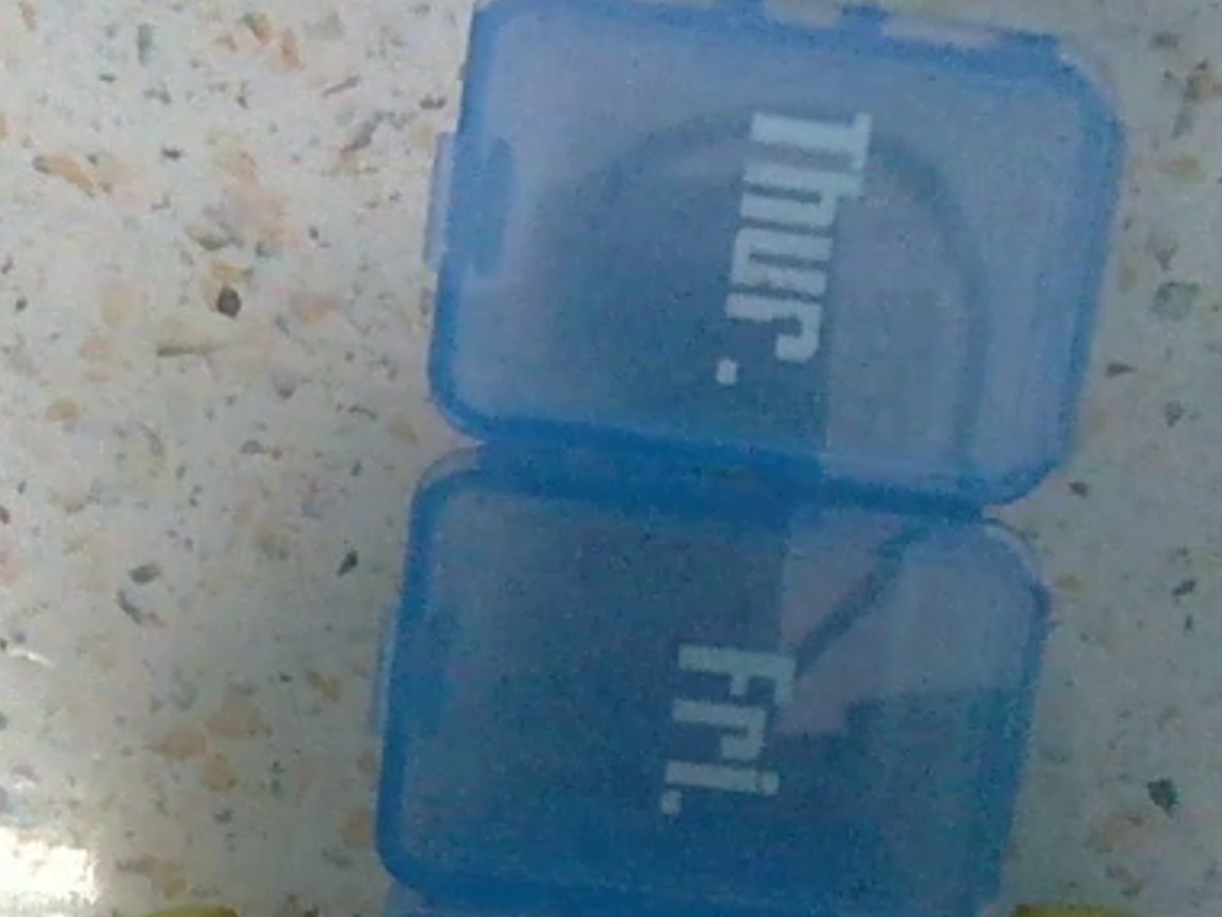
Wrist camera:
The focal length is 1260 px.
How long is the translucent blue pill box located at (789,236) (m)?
0.041
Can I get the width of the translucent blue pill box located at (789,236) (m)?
0.028
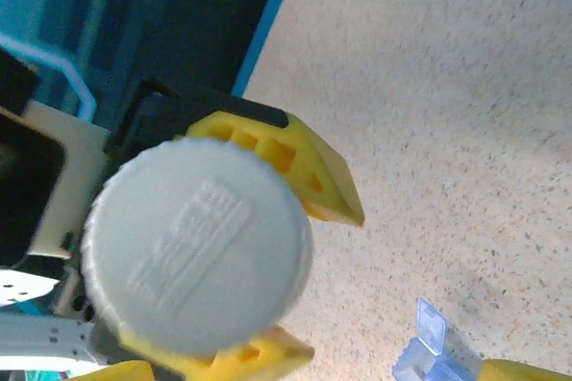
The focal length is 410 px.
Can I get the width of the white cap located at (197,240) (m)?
0.041
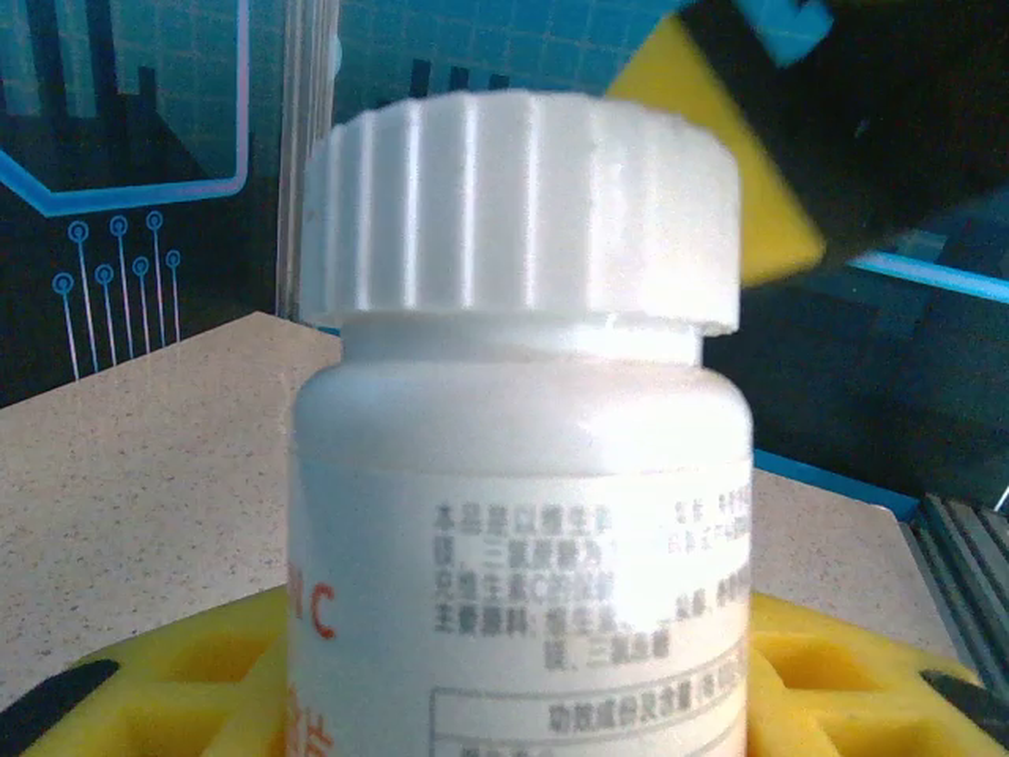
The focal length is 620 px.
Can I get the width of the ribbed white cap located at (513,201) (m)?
0.019
